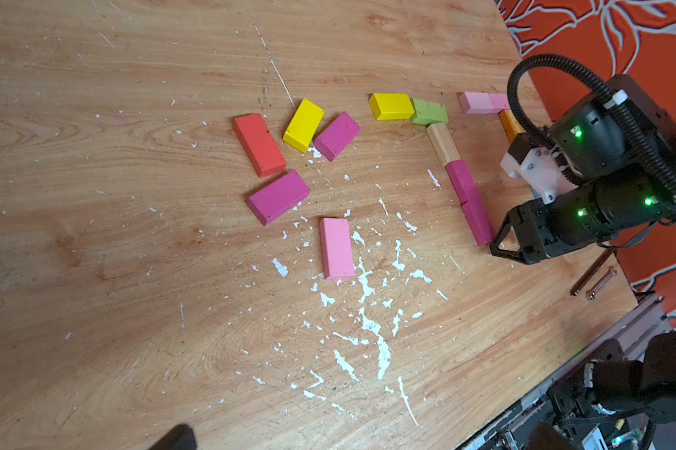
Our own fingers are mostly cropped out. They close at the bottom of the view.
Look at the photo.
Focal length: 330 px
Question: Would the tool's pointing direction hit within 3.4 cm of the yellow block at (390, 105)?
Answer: No

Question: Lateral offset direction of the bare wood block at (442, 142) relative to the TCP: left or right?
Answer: right

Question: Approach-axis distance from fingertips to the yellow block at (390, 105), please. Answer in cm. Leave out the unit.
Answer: 42.0

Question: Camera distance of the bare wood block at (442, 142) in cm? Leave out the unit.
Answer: 47.9

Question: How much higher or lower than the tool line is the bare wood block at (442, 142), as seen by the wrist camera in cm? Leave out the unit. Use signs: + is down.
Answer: -0.4

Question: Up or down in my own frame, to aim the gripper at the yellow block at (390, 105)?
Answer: up

